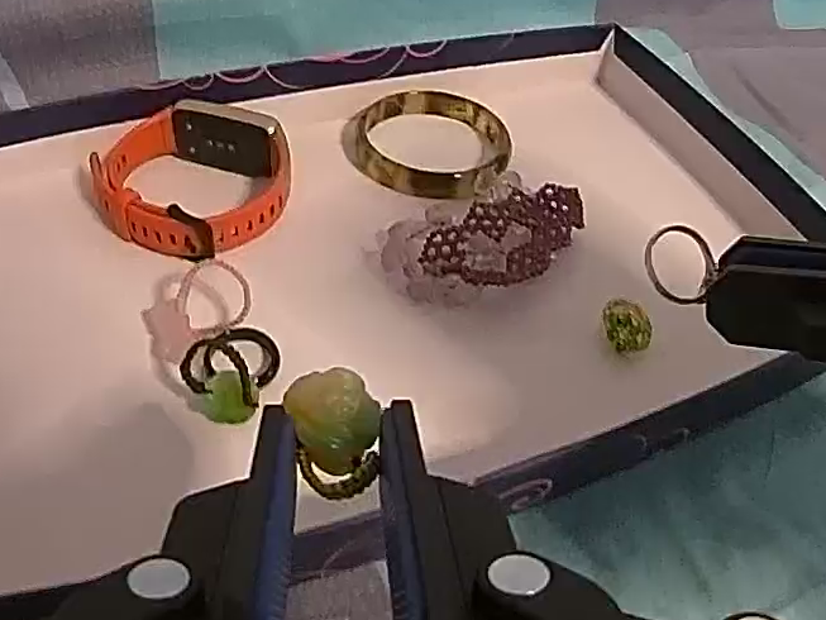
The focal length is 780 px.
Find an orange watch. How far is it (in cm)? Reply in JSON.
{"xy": [221, 137], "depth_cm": 27.9}
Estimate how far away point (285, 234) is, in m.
0.26
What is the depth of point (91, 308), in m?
0.24
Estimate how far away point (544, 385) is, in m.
0.22
